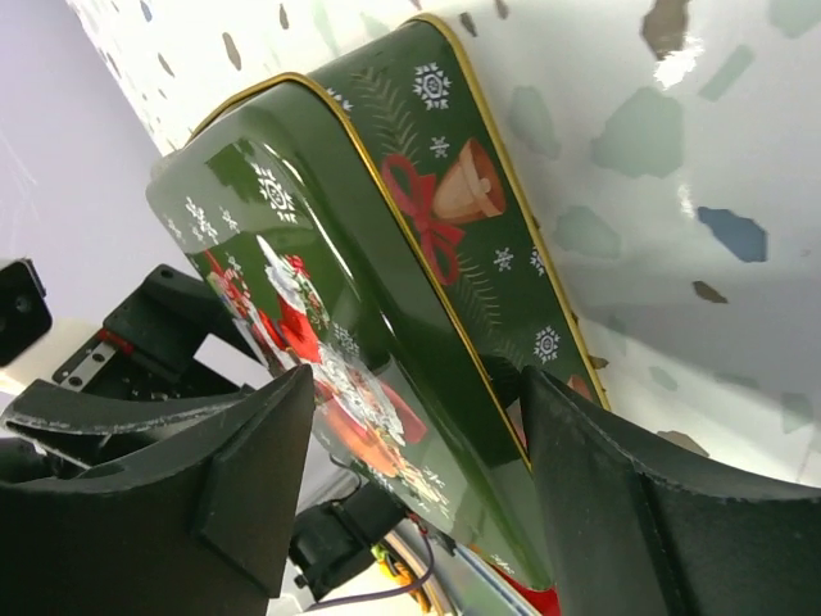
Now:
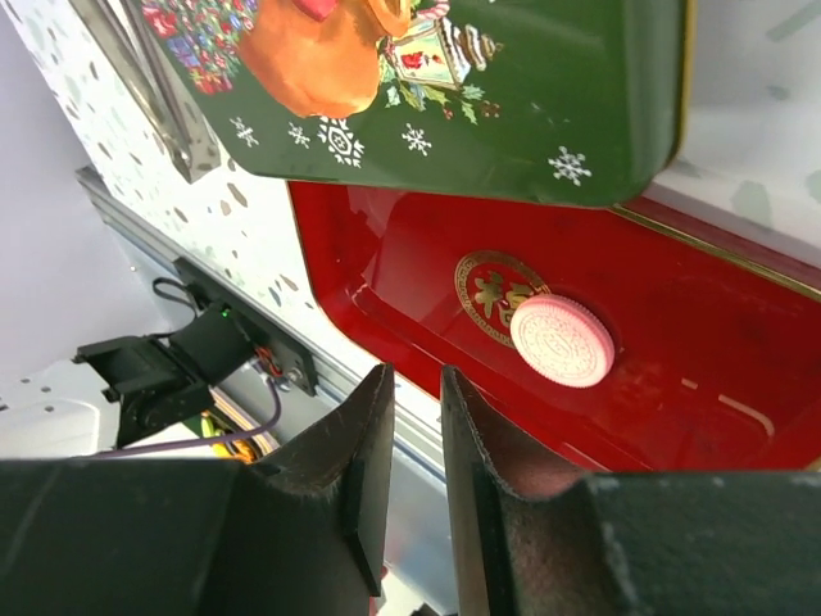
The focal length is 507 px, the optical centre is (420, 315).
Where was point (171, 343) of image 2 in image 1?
[343, 509]
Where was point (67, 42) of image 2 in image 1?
hidden
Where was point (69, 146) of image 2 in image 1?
hidden
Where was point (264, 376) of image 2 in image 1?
[418, 528]
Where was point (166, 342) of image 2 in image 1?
[339, 506]
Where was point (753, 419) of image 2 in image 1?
out of view
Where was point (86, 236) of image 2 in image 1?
hidden
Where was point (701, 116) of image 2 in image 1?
hidden
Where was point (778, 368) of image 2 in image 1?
out of view
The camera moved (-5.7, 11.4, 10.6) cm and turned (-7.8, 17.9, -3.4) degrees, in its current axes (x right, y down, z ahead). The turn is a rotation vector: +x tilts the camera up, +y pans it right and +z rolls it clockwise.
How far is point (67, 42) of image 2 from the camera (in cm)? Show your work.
Same point in image 1: hidden, so can't triangulate
Estimated depth ≈ 37.8 cm
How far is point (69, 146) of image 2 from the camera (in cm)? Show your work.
Same point in image 1: hidden, so can't triangulate
Estimated depth ≈ 56.3 cm
